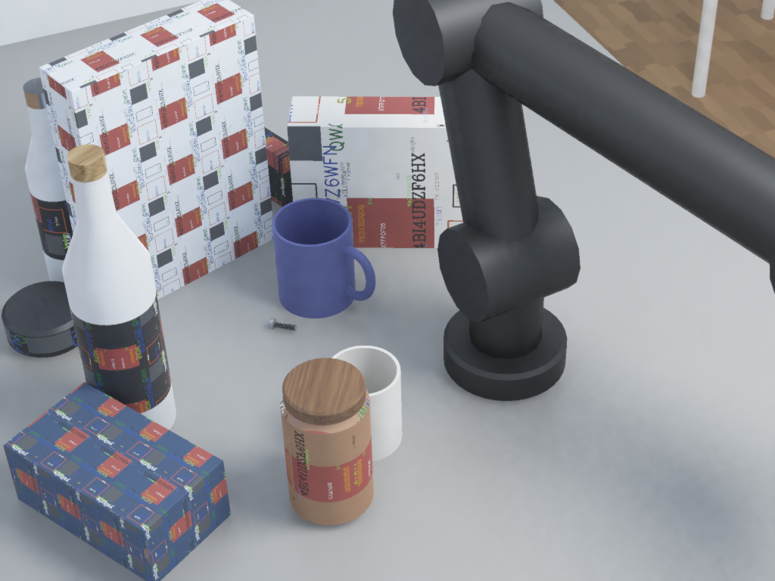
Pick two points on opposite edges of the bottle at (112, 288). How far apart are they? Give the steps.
Physical size ≈ 7.3 cm
Edges: (67, 296), (153, 282)
Apparent size = √((153 - 67)² + (296 - 282)²) = 87 px
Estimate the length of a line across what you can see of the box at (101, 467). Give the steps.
Physical size ≈ 18.3 cm
Edges: (32, 423), (207, 535)
Apparent size = √((207 - 32)² + (535 - 423)²) = 208 px
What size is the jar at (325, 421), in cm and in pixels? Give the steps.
Physical size ≈ 15.0 cm
Edges: (322, 358), (331, 525)
Apparent size = √((331 - 322)² + (525 - 358)²) = 167 px
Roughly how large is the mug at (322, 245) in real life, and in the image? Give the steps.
Physical size ≈ 11.9 cm
Edges: (318, 198), (330, 315)
Apparent size = √((330 - 318)² + (315 - 198)²) = 118 px
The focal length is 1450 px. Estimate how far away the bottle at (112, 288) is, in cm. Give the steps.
Depth = focal length × physical size / apparent size = 1450 × 7.3 / 87 = 121.7 cm
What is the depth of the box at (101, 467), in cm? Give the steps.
Depth = focal length × physical size / apparent size = 1450 × 18.3 / 208 = 127.6 cm
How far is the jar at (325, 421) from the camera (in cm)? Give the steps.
Depth = focal length × physical size / apparent size = 1450 × 15.0 / 167 = 130.2 cm
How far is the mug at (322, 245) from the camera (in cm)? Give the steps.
Depth = focal length × physical size / apparent size = 1450 × 11.9 / 118 = 146.2 cm
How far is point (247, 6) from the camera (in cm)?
197.0
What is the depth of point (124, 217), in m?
1.417
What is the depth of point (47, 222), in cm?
146.5
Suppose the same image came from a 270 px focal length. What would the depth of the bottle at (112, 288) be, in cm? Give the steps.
Depth = focal length × physical size / apparent size = 270 × 7.3 / 87 = 22.7 cm
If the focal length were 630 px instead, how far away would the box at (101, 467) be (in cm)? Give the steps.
Depth = focal length × physical size / apparent size = 630 × 18.3 / 208 = 55.4 cm
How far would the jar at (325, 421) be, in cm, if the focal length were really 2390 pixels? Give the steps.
Depth = focal length × physical size / apparent size = 2390 × 15.0 / 167 = 214.7 cm
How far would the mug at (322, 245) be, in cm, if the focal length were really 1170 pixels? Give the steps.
Depth = focal length × physical size / apparent size = 1170 × 11.9 / 118 = 118.0 cm
